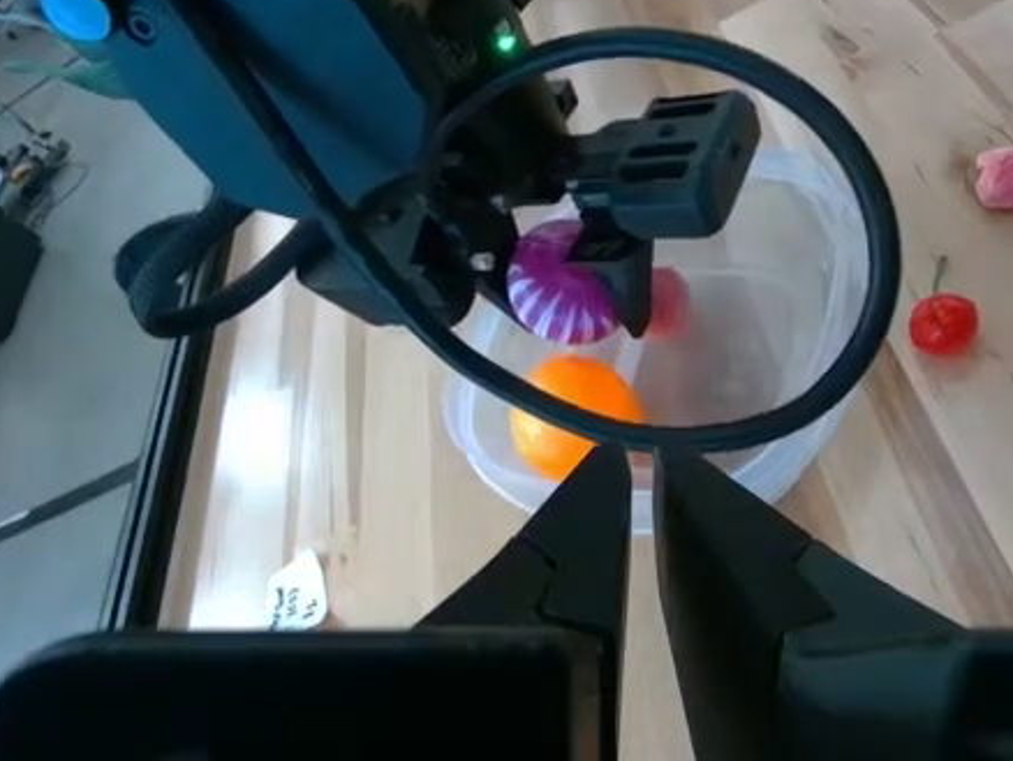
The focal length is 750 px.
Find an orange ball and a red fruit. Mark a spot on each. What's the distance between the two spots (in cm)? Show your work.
Orange ball: at (581, 380), depth ≈ 29.7 cm
Red fruit: at (944, 313), depth ≈ 27.2 cm
Gap across the image ≈ 13.5 cm
Depth gap = 29.7 - 27.2 = 2.5 cm
Distance = √(gap across the image² + depth gap²) = √(13.5² + 2.5²) = 13.7 cm
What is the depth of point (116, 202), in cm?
324.8
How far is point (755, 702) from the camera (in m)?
0.065
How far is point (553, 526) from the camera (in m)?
0.078
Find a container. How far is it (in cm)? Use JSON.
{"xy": [775, 271], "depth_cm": 33.3}
